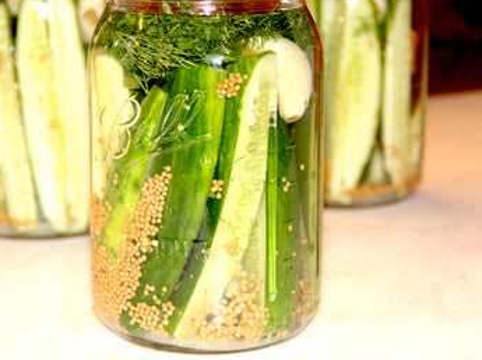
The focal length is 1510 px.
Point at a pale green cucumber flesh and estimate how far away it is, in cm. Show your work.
Position in the image: (236, 198)
Endpoints: (192, 335), (273, 56)
Size in the image = √((273 - 192)² + (335 - 56)²) = 291 px
Physical size ≈ 12.4 cm
Depth = focal length × physical size / size in the image = 1510 × 12.4 / 291 = 64.3 cm
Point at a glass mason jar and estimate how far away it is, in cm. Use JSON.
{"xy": [207, 140], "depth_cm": 63.7}
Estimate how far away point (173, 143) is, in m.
0.638
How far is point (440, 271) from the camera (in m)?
0.761
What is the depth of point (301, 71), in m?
0.654
